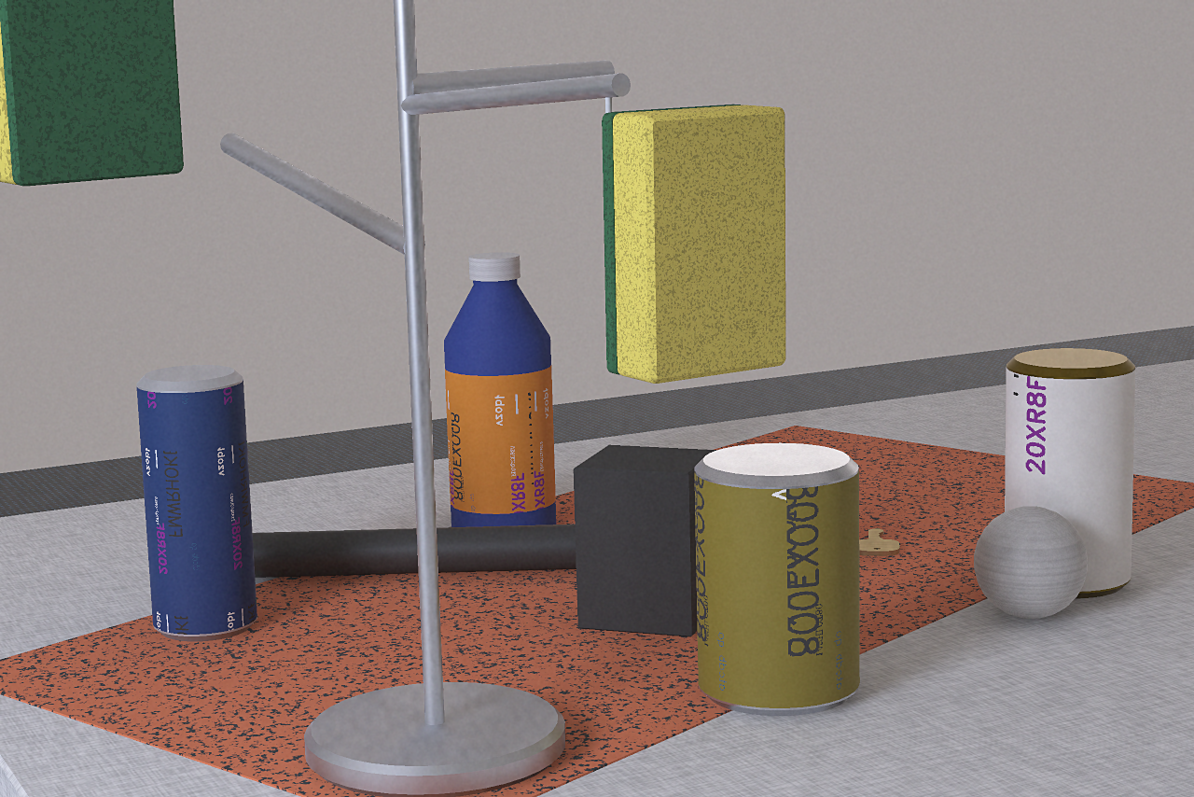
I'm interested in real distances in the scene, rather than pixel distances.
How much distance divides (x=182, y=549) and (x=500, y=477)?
24.3 cm

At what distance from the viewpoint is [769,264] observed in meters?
0.793

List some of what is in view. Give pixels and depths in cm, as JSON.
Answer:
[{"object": "key", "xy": [878, 545], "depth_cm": 125.0}]

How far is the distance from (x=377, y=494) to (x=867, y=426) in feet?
1.225

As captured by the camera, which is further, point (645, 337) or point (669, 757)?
point (669, 757)

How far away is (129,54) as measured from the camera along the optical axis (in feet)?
2.623

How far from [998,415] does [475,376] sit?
1.598ft

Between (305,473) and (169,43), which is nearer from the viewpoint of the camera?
(169,43)

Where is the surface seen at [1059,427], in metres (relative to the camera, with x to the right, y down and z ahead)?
(0.237, 0.015, 1.129)

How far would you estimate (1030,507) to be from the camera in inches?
43.84

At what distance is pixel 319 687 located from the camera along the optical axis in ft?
3.414

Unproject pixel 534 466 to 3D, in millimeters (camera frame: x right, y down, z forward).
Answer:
(-36, 40, 1298)

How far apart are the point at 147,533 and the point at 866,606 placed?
370 millimetres

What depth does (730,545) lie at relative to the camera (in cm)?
97.3

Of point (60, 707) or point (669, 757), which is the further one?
point (60, 707)

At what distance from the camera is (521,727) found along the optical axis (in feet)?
3.077

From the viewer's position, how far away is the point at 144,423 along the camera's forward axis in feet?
3.611

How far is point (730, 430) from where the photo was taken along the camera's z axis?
158.0 cm
